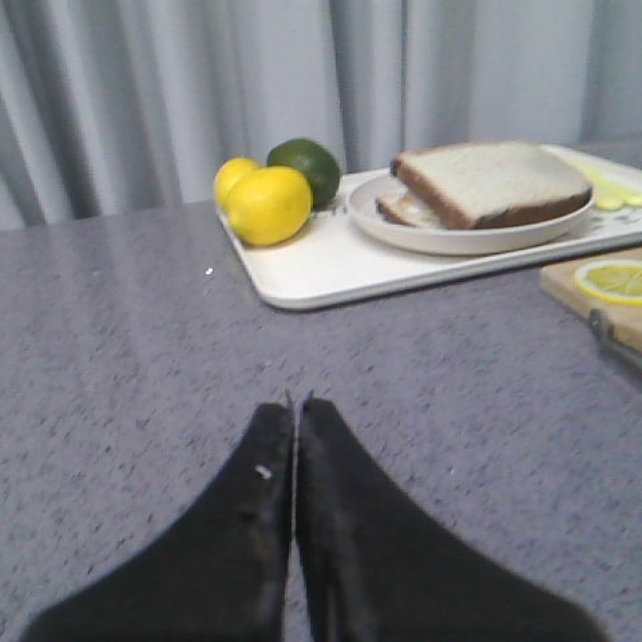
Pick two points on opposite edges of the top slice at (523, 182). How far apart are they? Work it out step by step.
True size ≈ 14.2 cm
Endpoints: (411, 190), (586, 179)
Apparent size = √((586 − 411)² + (190 − 179)²) = 175 px
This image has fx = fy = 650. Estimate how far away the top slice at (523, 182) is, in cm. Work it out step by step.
Depth = focal length × true size / apparent size = 650 × 14.2 / 175 = 52.7 cm
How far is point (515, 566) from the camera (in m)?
0.239
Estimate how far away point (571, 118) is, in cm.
78.7
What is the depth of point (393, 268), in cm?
49.3
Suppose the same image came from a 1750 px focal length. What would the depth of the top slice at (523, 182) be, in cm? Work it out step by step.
Depth = focal length × true size / apparent size = 1750 × 14.2 / 175 = 142.0 cm
